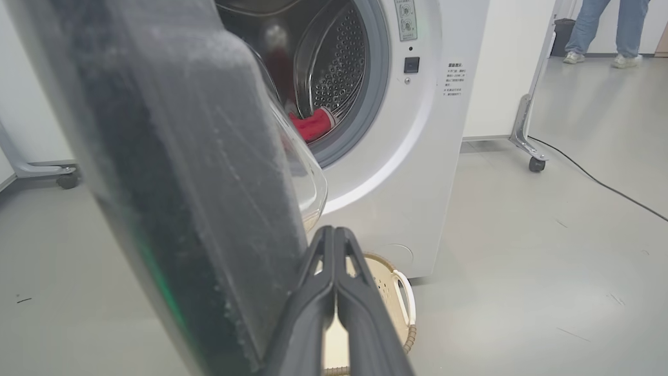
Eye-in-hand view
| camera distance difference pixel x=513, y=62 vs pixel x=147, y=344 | 0.593 metres |
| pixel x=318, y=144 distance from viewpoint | 0.514 metres |
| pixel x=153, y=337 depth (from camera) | 0.527 metres |
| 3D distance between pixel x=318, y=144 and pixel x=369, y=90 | 0.115 metres |
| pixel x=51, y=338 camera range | 0.479 metres |
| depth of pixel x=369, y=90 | 0.469 metres |
